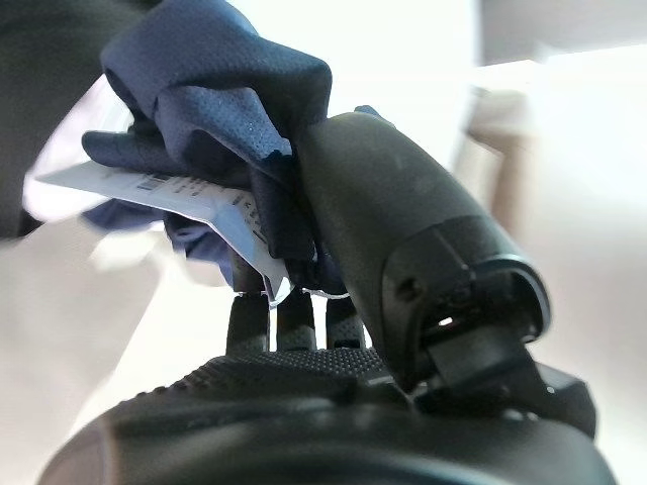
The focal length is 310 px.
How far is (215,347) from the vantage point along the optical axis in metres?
0.545

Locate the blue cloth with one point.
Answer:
[217, 101]

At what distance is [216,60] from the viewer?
7.9 cm

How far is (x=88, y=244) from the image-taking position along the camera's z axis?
35.4 cm
